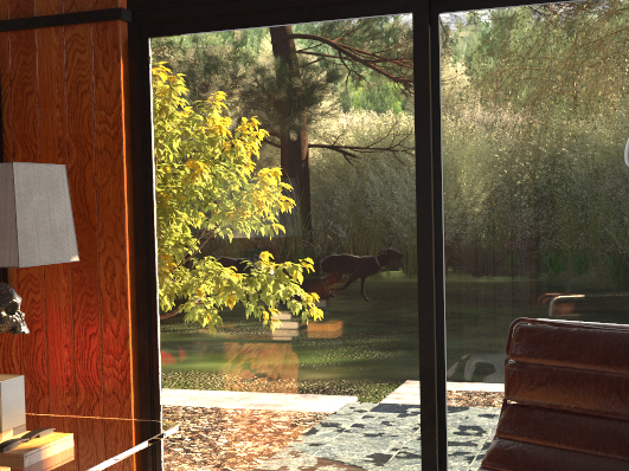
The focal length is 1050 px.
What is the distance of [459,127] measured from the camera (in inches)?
142

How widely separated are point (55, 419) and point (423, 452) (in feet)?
4.30

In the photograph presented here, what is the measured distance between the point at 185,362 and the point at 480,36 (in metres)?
1.56

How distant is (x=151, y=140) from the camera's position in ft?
12.7

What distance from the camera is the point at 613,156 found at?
3.47m

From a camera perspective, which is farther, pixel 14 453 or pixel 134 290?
pixel 134 290

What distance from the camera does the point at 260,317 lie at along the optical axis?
3778mm

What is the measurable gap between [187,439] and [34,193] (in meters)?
1.44

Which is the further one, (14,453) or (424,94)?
(424,94)

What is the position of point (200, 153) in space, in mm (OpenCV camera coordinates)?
(-416, -301, 3823)

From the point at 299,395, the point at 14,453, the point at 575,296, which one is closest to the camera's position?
the point at 14,453

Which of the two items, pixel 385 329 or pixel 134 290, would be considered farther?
pixel 134 290

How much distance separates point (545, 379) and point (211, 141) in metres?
1.50

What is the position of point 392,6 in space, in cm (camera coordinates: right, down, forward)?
(26, -77, 360)

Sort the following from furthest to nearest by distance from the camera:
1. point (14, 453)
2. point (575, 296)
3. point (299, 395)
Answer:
point (299, 395) > point (575, 296) > point (14, 453)

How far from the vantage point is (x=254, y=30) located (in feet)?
12.3

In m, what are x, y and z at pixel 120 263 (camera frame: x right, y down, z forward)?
(-0.72, 0.10, 3.84)

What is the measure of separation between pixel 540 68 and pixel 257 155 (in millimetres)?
1004

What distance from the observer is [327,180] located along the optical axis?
12.1 ft

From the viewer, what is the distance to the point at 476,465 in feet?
11.9

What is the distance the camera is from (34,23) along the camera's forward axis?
12.8ft

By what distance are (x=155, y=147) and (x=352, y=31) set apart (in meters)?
0.84

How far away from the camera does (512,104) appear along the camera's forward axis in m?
3.55
